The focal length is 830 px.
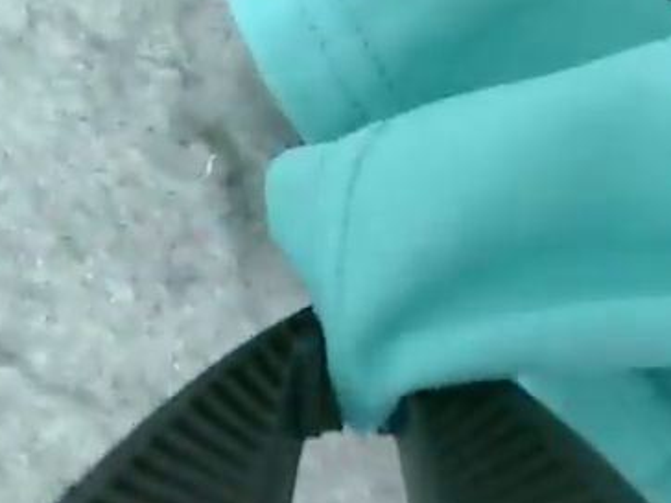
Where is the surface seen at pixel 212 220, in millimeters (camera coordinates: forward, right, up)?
(155, -23, 6)

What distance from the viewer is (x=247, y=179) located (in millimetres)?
153

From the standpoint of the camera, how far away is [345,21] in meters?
0.129

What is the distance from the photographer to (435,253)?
115mm

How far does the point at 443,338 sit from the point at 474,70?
4.3 cm

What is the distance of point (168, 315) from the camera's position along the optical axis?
6.33 inches

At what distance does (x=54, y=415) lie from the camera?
0.170 metres

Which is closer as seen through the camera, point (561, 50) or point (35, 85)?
point (561, 50)

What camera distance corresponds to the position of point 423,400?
0.375 feet

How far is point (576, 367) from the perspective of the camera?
0.111 meters

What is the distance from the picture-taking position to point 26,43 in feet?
0.524

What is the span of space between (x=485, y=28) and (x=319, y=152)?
3.2 cm

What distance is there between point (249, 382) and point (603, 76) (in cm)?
6.2

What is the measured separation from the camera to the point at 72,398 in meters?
0.169

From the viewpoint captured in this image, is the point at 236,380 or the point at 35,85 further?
the point at 35,85

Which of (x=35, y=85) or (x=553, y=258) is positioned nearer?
(x=553, y=258)

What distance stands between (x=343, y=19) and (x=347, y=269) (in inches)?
1.58

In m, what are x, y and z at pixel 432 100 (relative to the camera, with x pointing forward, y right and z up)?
(0.131, 0.015, 0.024)

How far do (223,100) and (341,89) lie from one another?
29 mm

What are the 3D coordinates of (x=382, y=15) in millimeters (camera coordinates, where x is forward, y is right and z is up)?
(127, 7, 37)
